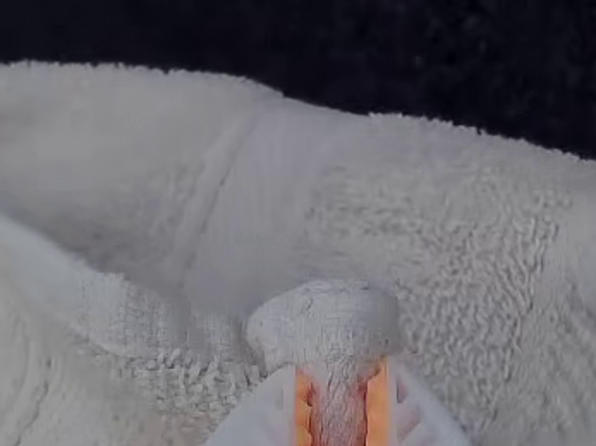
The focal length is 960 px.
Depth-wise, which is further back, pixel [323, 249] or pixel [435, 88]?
Pixel [435, 88]
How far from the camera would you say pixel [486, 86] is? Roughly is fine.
Approx. 19 cm
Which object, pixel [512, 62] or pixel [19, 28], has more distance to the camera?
Pixel [19, 28]
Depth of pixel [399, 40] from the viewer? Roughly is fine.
Approx. 20 cm
